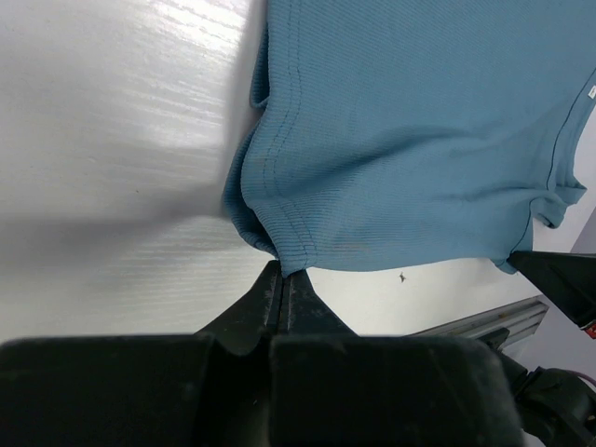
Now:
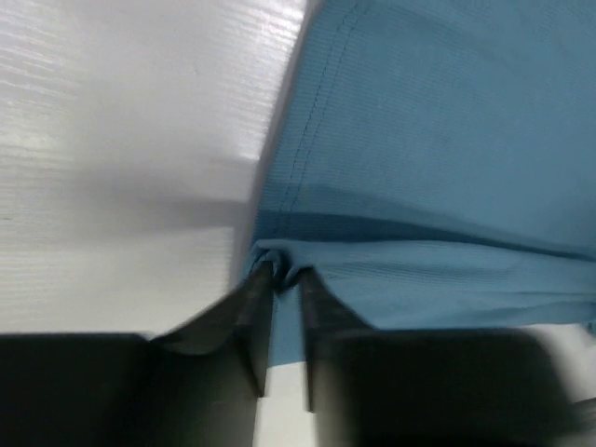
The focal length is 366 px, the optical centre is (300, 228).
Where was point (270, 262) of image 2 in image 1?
moved
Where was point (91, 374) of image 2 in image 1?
on the gripper
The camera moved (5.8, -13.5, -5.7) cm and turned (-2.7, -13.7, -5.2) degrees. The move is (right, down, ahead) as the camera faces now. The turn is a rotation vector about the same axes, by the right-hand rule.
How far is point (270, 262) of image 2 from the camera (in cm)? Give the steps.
Match in image 1: it moved, so can't triangulate
Depth by eye ≈ 16.5 cm
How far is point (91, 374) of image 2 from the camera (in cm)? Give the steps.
Match in image 1: it moves with the camera, so can't triangulate
Depth by eye ≈ 4.5 cm
